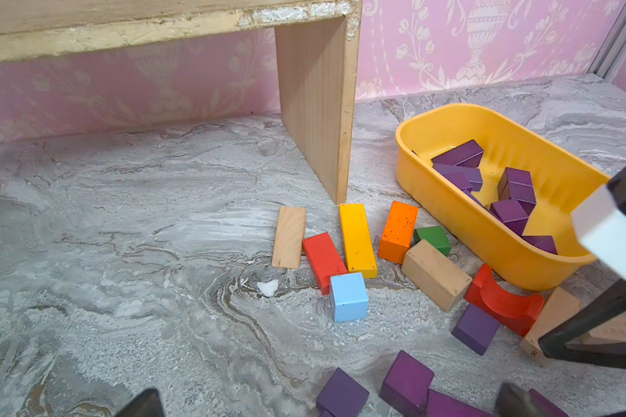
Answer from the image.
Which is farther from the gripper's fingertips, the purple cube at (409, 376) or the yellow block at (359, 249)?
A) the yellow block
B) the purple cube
A
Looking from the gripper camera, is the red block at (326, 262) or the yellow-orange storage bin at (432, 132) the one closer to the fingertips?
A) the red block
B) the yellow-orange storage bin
A
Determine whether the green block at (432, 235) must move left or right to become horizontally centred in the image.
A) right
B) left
B
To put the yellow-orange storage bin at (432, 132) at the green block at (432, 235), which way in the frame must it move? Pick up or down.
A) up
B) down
B
